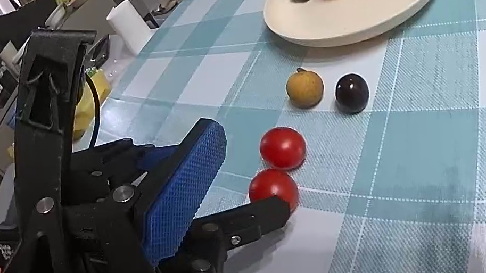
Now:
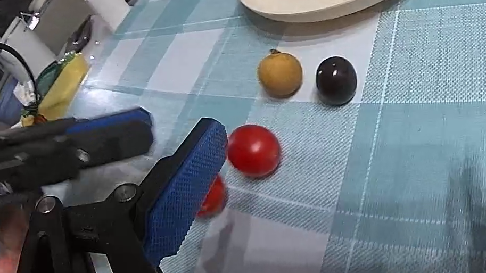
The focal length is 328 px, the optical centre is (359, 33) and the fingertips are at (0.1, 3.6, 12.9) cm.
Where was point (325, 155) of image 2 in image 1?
[342, 152]
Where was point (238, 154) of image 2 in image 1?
[270, 151]
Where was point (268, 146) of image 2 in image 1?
[295, 144]
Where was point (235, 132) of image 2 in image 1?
[267, 134]
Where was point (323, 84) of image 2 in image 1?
[341, 96]
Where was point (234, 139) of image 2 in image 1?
[266, 139]
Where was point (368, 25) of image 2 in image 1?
[378, 49]
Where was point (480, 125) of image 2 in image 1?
[466, 127]
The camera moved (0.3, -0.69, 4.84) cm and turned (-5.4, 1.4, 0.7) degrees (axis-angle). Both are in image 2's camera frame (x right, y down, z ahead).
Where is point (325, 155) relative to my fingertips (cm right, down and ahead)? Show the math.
Same point in image 1: (342, 152)
Lens distortion: small
Without the rotation = (342, 152) rotated by (5.4, -1.4, -0.7) degrees = (336, 118)
Parallax in y = 118 - 155 = -37 px
Pixels from centre = 118 - 33 = 85 px
Depth = (focal length · move down - pixels from centre · move ahead) / parallax = (328 · (-0.69) - 85 · 4.84) / (-37) = (-226.32 - 411.4) / (-37) = -637.72 / (-37) = 17.2 cm
Right of the camera ≈ -1.9 cm
Down from the camera ≈ 6.7 cm
Offset = (right, down, depth) - fingertips = (-1.9, 6.7, 17.2) - (0.1, 3.6, 12.9) = (-2.0, 3.1, 4.3) cm
Would the fingertips close on that exact spot? no
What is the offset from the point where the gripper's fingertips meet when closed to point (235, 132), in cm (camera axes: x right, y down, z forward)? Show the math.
Same point in image 1: (267, 134)
Lens distortion: too large to triangulate
Depth by eye ≈ 17.3 cm
Right of the camera ≈ -7.2 cm
Down from the camera ≈ 5.7 cm
Offset = (right, down, depth) - fingertips = (-7.2, 5.7, 17.3) - (0.1, 3.6, 12.9) = (-7.3, 2.1, 4.4) cm
Would the fingertips close on that exact spot? no
